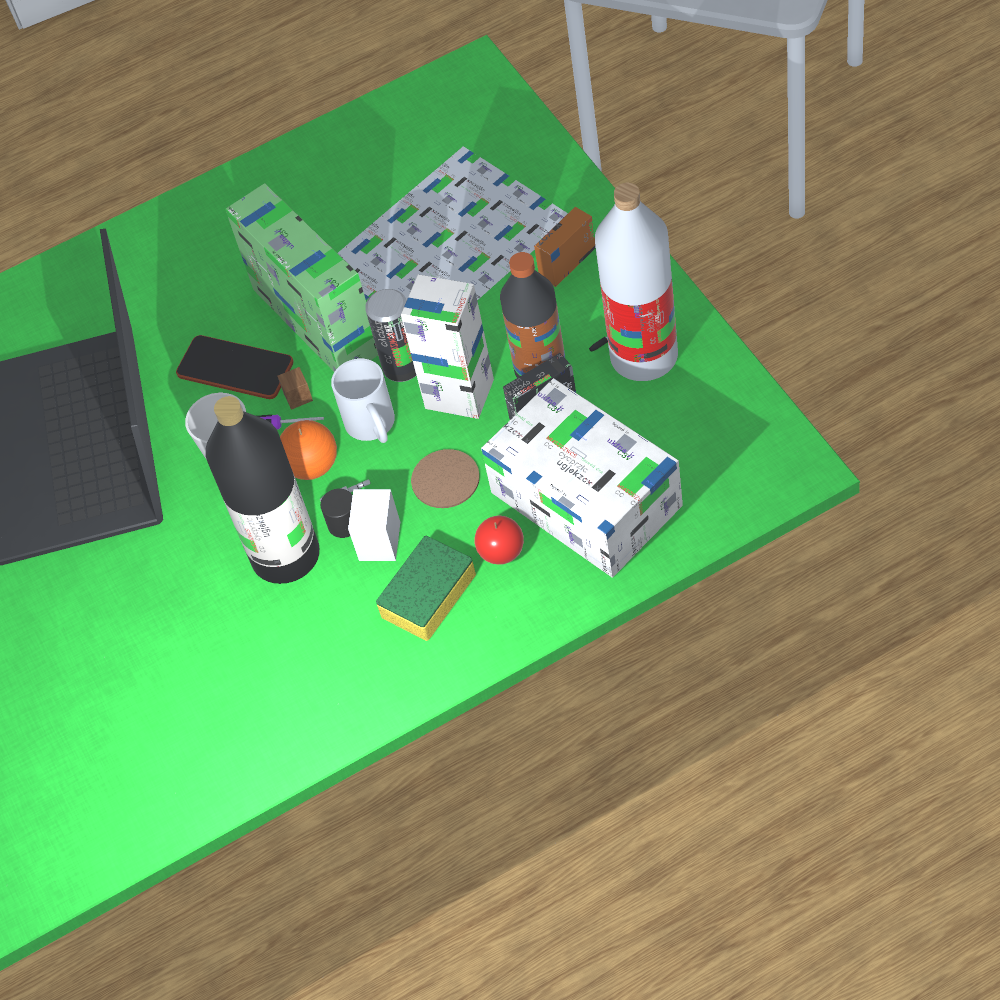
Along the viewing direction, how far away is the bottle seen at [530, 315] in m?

It's about 2.55 metres away.

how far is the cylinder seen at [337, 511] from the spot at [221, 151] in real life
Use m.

About 1.56 metres, straight-line.

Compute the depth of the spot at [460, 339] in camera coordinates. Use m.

Depth: 2.52 metres.

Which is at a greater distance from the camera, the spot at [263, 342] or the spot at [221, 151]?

The spot at [221, 151] is the farther one.

